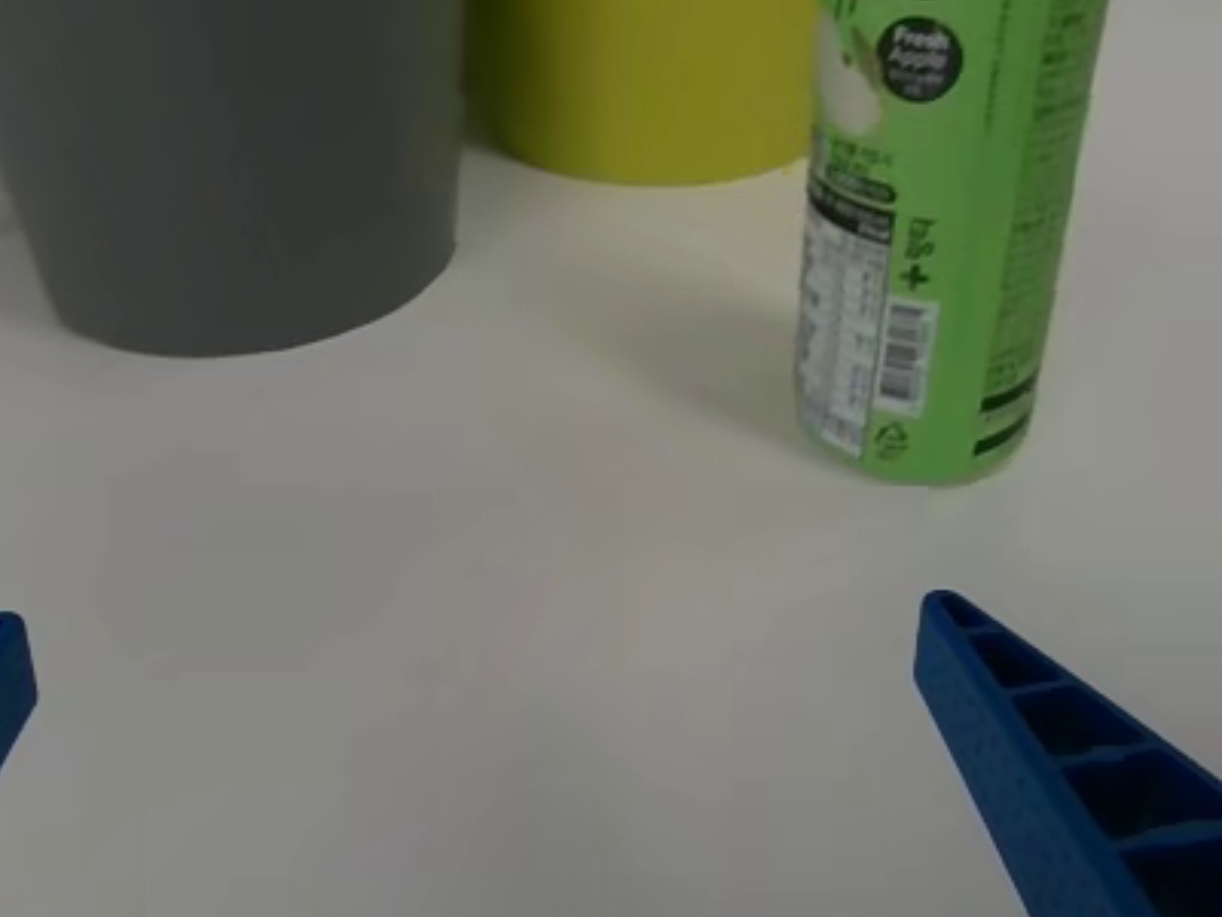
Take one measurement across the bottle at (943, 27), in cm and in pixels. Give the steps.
Actual span ≈ 6.1 cm
Opposite edges: (818, 15), (1098, 43)
Span in the image = √((1098 − 818)² + (43 − 15)²) = 281 px
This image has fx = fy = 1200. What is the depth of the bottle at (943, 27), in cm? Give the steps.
Distance = focal length × actual span / span in the image = 1200 × 6.1 / 281 = 26.0 cm
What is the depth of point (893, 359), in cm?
30.2
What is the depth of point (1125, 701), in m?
0.247
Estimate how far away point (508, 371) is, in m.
0.375
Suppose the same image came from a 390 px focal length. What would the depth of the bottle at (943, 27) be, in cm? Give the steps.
Distance = focal length × actual span / span in the image = 390 × 6.1 / 281 = 8.5 cm
